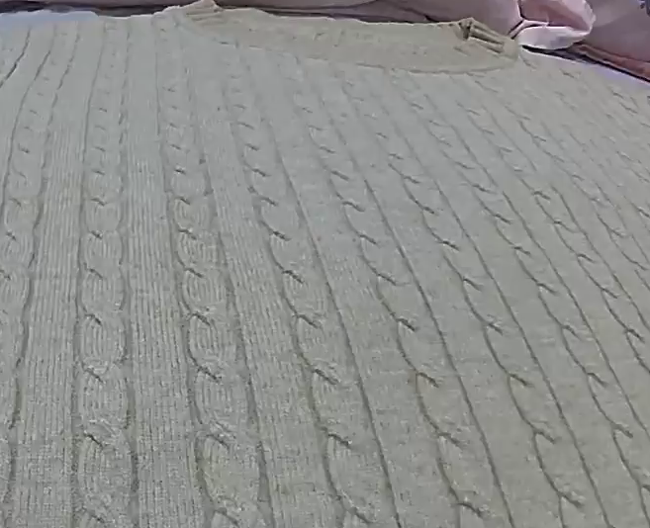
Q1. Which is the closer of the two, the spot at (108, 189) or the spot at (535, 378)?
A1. spot at (535, 378)

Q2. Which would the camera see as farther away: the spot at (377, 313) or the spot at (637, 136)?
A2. spot at (637, 136)

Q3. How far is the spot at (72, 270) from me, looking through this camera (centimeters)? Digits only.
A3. 14.4

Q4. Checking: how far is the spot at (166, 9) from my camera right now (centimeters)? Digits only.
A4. 34.2

